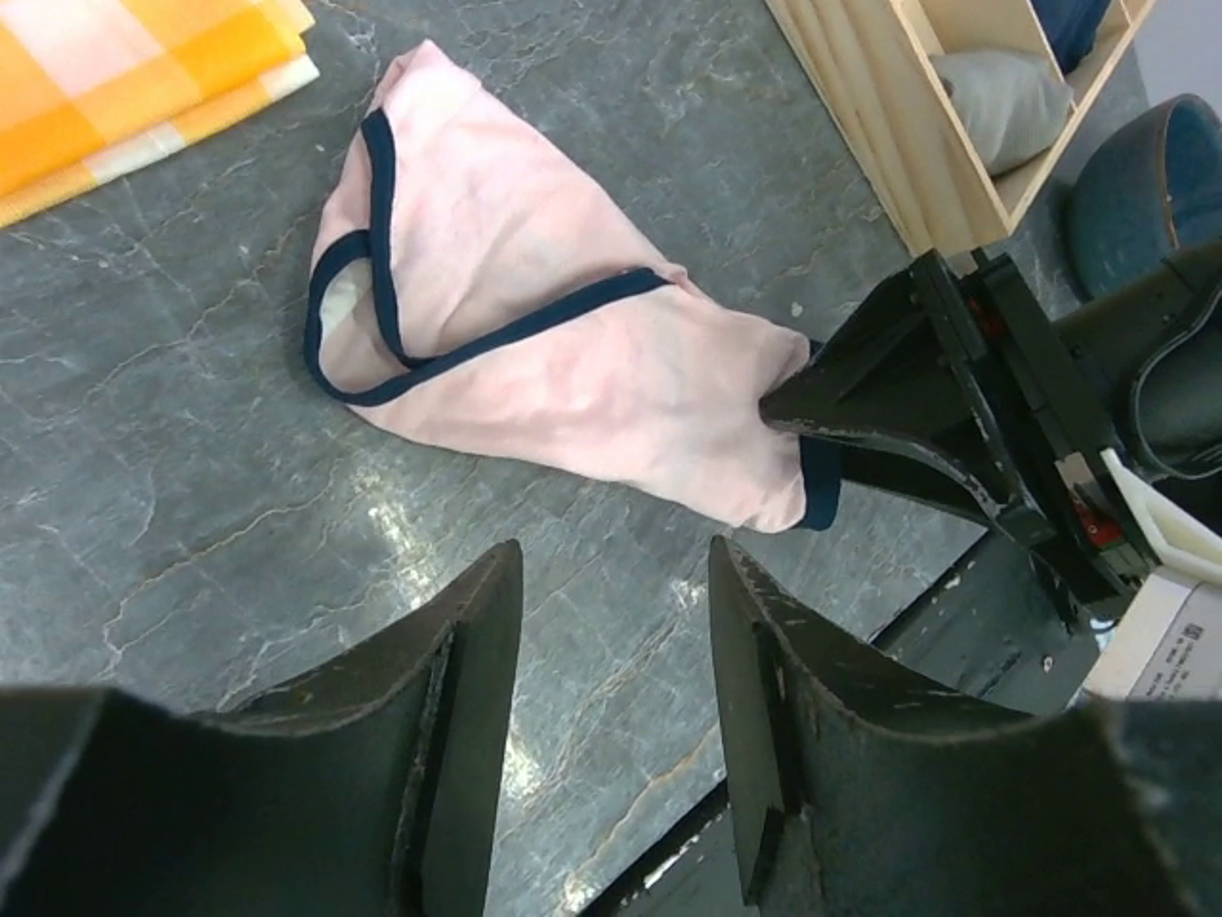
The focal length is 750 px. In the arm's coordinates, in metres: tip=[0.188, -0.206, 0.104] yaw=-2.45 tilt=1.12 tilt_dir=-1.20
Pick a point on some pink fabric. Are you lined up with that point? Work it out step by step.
Pink fabric: pixel (638, 392)
Where the gripper would land if it went straight down: (442, 561)
Error right in the image: about 0.060 m
Error up in the image: about 0.057 m
Image right, in the arm's axes = (cos(yaw), sin(yaw)) = (cos(-2.45), sin(-2.45)) = (-0.770, -0.638)
Image up, in the arm's axes = (-sin(yaw), cos(yaw)) = (0.638, -0.770)
Move = error right * image right + error up * image up = 0.060 * (-0.770, -0.638) + 0.057 * (0.638, -0.770) = (-0.010, -0.082) m
Goal = tip + move = (0.188, -0.206) + (-0.010, -0.082) = (0.178, -0.288) m
Distance to move = sqrt((-0.010)^2 + (-0.082)^2) = 0.083 m
Lined up (within 0.02 m)? 0.083 >= 0.02, so no
